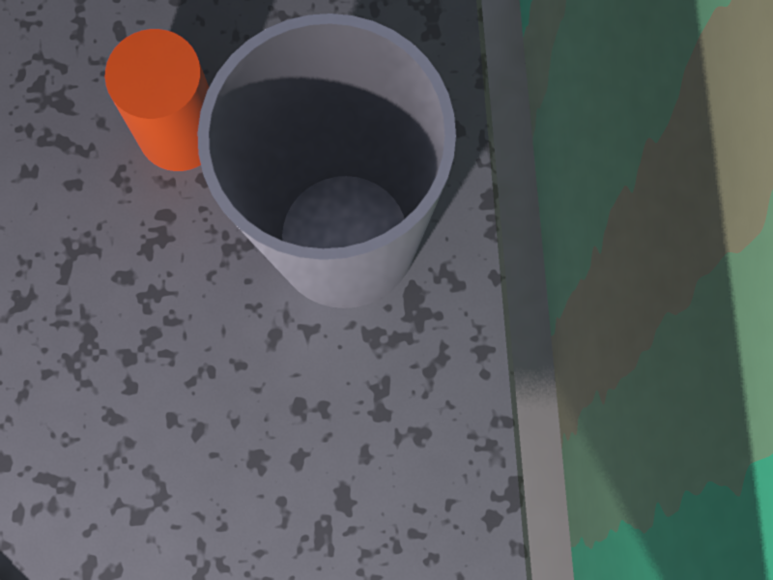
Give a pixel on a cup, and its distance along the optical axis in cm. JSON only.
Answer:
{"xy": [329, 152], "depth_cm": 47.7}

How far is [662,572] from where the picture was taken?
88.1cm

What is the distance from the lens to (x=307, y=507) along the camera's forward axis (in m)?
0.48

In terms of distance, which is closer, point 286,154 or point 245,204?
point 245,204

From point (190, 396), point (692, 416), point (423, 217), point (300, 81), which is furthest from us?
point (692, 416)

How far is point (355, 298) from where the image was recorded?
466mm

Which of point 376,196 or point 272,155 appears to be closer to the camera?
point 272,155

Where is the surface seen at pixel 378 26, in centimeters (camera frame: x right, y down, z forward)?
(-0.2, -7.2, 39.4)

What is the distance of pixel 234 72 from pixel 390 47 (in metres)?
0.04

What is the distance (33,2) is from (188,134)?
0.09 m

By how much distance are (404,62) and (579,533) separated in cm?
95.1

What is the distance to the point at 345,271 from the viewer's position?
15.89 inches

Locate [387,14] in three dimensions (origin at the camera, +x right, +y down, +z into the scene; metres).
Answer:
(0.001, -0.099, 0.514)

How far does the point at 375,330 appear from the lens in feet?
1.60

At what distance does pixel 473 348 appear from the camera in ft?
1.60

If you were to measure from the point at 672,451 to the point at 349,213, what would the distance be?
39.2 cm

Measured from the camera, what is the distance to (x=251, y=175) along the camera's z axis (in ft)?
1.45

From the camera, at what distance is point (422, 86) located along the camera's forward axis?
39.9 centimetres
